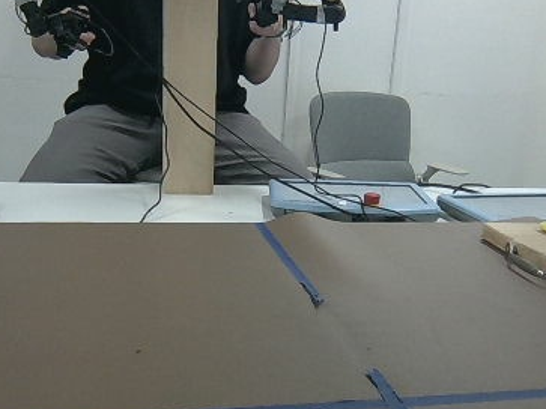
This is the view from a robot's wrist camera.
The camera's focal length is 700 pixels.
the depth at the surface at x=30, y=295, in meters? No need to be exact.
About 0.53m
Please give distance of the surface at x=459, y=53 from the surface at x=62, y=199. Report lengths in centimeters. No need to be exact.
About 201cm
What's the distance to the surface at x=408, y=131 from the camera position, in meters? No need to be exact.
About 2.67m
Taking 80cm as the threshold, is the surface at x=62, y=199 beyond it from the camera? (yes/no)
Yes
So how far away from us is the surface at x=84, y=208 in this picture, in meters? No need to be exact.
About 1.22m
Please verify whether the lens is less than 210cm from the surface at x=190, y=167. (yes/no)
Yes
